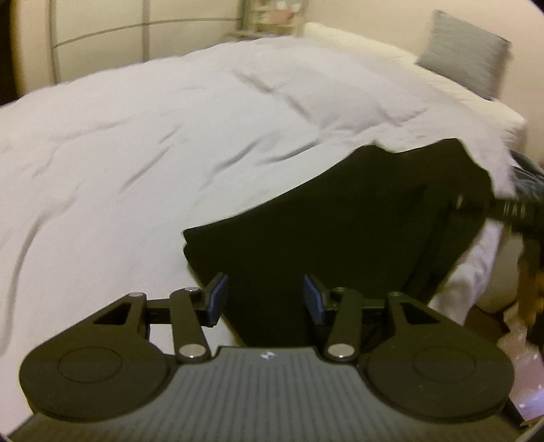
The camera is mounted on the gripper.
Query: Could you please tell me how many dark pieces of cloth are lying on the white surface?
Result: There is one dark piece of cloth on the white surface.
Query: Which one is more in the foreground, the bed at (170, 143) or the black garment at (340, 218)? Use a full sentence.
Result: Comparing how far the bed at (170, 143) and the black garment at (340, 218) are from the camera, the nearer is the black garment.
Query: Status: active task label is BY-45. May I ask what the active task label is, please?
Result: The active task label is BY-45.
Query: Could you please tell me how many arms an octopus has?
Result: Eight arms.
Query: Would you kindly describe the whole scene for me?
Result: A dark piece of fabric is spread over a white, bed-like surface in an indoor room. The black fingers of a gripper reach in from the bottom of the view, and another dark mechanical part is blurred at the right edge. Pale panels stand in the background.
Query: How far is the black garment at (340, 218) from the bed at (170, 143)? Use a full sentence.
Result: Between the black garment at (340, 218) and the bed at (170, 143), the distance is 36 cm.
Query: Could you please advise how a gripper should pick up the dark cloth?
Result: Pinch an edge and lift gently.
